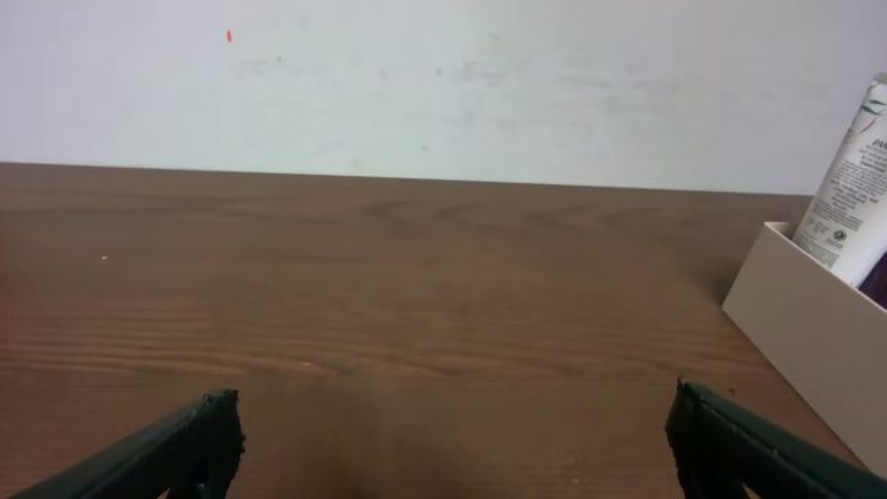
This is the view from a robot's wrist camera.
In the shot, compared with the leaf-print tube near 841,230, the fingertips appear lower.
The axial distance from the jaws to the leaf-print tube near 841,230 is 21.6 cm.
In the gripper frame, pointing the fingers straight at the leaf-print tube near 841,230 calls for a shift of 27.6 cm to the right and 5.2 cm down.
